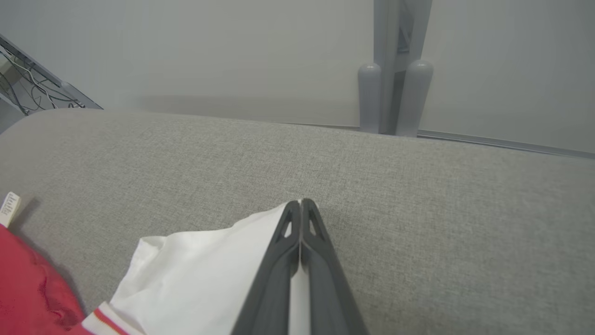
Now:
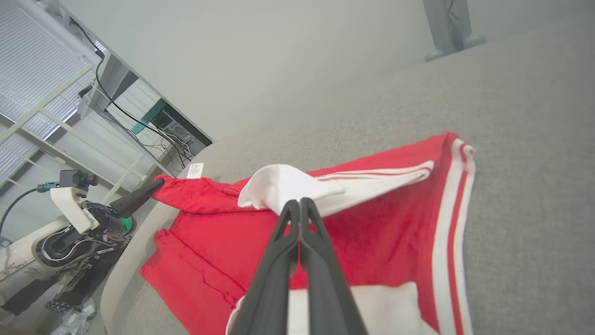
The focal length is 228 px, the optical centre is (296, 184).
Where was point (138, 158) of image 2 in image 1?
out of view
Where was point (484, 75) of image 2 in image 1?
[487, 310]
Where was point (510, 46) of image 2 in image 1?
[545, 242]
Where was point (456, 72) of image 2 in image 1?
[439, 251]
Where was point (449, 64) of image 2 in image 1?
[429, 207]
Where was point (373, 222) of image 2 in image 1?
out of view
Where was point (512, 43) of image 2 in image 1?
[551, 236]
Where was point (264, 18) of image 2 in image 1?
out of view
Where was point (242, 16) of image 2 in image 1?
out of view
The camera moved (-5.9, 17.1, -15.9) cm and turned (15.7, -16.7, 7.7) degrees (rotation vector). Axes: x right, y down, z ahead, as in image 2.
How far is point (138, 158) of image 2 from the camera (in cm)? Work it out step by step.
Same point in image 1: out of view, so can't triangulate
Depth ~ 219.8 cm
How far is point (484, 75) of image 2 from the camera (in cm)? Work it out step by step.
Same point in image 1: (487, 310)
Lens distortion: too large to triangulate
Depth ~ 21.3 cm
